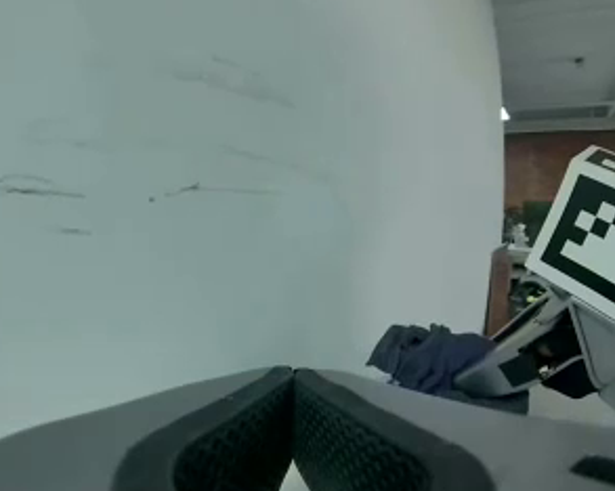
Give the 3D distance separating point (x=97, y=271) and point (x=101, y=120). Answer: 94 millimetres
Would point (x=118, y=319) be farther from the viewpoint than point (x=257, y=13)? Answer yes or no. Answer: no
distance from camera to point (x=481, y=355)? Answer: 227 millimetres
From the camera's point of view, is point (x=101, y=120) or point (x=557, y=82) farther away? Answer: point (x=557, y=82)
How far is point (x=97, y=271) from me, looking through this camera? Answer: 173 millimetres
Point (x=439, y=97) is how far from the camera? Answer: 590 millimetres
How far are point (x=257, y=13) and point (x=481, y=355) from each other? Answer: 341 millimetres
